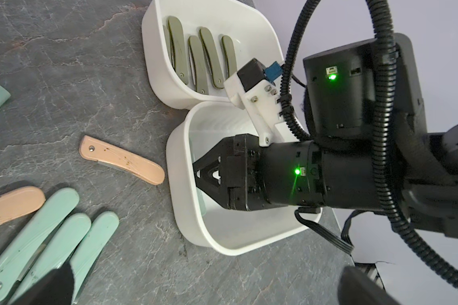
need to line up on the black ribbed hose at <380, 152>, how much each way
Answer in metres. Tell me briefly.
Jog 0.108 m to the right and 0.005 m up.
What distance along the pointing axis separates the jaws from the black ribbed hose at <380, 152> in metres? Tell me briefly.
0.075 m in the pointing direction.
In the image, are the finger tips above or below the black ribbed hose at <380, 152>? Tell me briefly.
In the image, the finger tips are below the black ribbed hose at <380, 152>.
